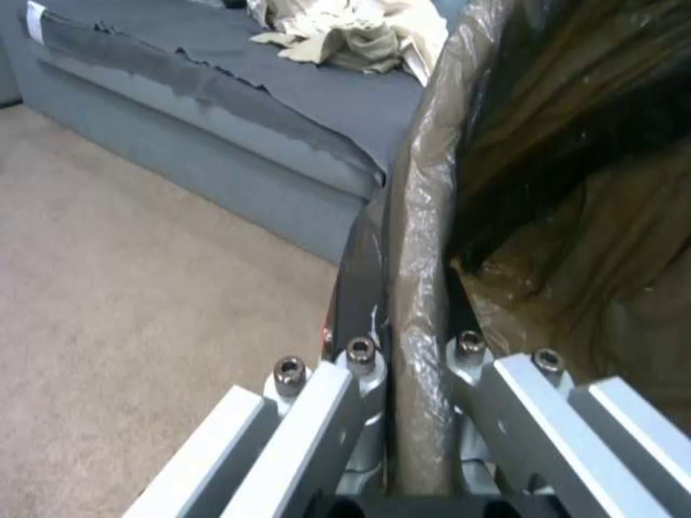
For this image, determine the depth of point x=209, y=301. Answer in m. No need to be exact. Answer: 0.77 m.
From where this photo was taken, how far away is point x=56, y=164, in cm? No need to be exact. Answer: 108 cm.
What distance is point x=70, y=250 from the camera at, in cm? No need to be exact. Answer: 84 cm.
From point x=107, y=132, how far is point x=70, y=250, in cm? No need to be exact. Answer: 44 cm.
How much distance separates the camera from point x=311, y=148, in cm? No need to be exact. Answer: 77 cm.
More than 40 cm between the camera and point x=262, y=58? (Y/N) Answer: Y.
